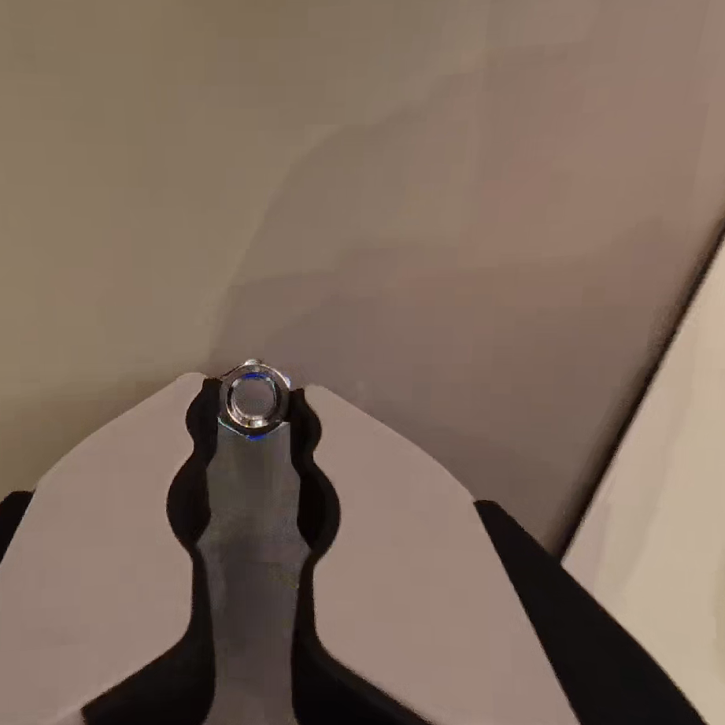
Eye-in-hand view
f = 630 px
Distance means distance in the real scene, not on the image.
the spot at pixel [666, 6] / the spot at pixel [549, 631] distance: 168 mm
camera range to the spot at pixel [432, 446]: 168 mm
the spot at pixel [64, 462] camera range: 93 mm
